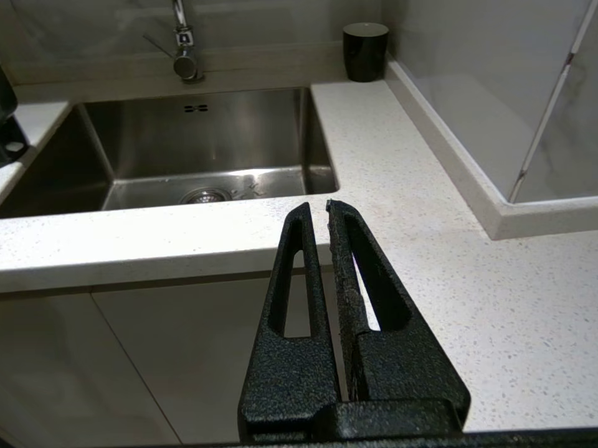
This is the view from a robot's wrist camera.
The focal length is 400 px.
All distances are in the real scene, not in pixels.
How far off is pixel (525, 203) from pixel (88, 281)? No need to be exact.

I get 545 mm.

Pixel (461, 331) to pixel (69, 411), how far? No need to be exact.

Somewhere around 755 mm.

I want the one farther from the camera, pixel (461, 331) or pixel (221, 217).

Pixel (221, 217) is deeper.

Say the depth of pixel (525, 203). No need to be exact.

Around 479 mm.

